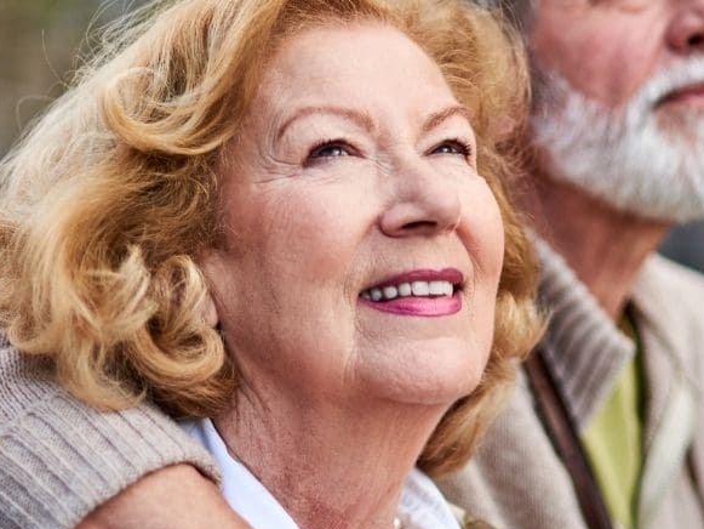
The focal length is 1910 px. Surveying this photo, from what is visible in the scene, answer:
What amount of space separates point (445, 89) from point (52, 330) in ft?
1.60

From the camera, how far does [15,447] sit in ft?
5.84

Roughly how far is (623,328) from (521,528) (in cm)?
44

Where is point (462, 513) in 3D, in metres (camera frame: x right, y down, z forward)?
(0.13, 0.28, 2.17)

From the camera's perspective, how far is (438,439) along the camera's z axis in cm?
215

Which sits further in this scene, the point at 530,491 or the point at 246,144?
the point at 530,491

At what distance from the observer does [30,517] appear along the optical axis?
175 centimetres

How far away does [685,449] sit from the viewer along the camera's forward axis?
259 centimetres

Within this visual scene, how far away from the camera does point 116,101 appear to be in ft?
6.21

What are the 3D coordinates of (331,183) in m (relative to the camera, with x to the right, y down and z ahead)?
(-0.02, -0.08, 1.85)

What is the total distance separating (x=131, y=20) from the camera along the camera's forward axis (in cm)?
208

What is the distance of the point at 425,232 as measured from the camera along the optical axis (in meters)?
1.86

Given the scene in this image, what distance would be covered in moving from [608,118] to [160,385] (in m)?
0.88

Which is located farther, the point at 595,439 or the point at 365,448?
the point at 595,439

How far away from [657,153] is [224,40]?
30.9 inches

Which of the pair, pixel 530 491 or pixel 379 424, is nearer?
pixel 379 424

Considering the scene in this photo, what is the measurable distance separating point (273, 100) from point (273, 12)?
0.28 feet

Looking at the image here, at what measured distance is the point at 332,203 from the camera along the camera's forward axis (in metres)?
1.83

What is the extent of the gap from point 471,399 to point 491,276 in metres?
0.26

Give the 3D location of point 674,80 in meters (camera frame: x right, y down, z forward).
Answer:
(0.42, -0.24, 2.50)

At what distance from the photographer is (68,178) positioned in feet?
6.28
